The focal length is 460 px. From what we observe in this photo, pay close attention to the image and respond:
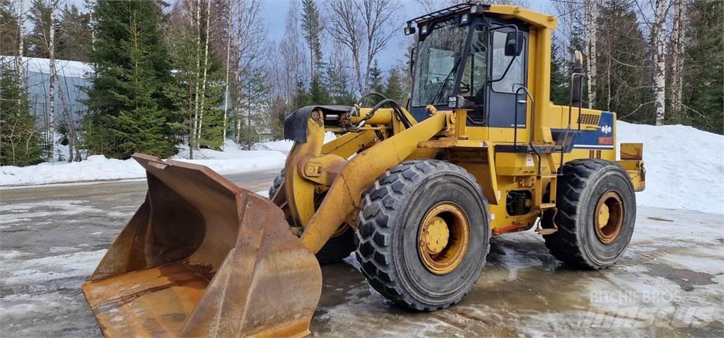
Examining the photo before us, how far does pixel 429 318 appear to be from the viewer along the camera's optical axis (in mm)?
3604

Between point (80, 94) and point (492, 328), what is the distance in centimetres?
2670

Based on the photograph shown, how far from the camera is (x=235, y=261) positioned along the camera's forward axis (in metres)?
2.89

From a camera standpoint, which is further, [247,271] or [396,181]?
[396,181]

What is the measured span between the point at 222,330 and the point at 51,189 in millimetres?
11155

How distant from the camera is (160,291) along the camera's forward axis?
354 cm

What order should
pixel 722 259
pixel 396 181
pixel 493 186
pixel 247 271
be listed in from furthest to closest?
pixel 722 259 → pixel 493 186 → pixel 396 181 → pixel 247 271

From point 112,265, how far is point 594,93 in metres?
20.0

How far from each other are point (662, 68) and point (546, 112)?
12.5m

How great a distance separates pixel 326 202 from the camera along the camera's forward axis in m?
3.52

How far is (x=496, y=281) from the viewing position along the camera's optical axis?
4.66 metres

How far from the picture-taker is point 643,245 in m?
6.50

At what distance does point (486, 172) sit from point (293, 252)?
224 cm

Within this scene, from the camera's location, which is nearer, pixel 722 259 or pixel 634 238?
pixel 722 259

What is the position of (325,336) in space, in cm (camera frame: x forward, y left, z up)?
(323, 25, -117)

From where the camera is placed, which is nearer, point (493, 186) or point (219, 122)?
point (493, 186)

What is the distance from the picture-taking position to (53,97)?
62.0ft

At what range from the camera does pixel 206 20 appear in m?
24.0

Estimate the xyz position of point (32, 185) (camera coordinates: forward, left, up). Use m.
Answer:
(12.56, 8.93, -0.45)

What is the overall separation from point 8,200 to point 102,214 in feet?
10.1

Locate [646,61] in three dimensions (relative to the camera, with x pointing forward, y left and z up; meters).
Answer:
(19.45, -11.94, 4.52)

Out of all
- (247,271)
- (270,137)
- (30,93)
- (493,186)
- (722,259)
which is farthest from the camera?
(270,137)

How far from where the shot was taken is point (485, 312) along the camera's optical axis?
3775 mm
